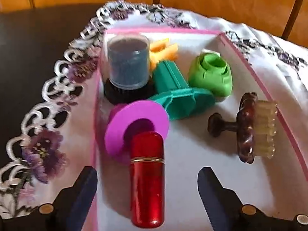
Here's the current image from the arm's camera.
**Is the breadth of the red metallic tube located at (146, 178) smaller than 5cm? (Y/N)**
Y

